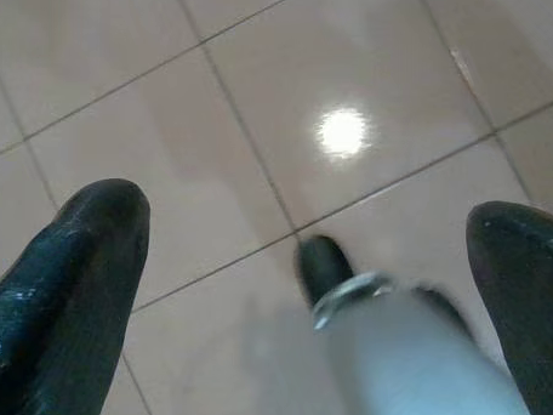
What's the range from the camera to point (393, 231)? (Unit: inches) 26.1in
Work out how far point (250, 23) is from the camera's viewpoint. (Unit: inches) 26.9in
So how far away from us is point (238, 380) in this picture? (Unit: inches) 27.5in
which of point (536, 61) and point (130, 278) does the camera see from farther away point (536, 61)
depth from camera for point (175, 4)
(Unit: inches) 27.5in
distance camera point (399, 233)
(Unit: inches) 26.1in
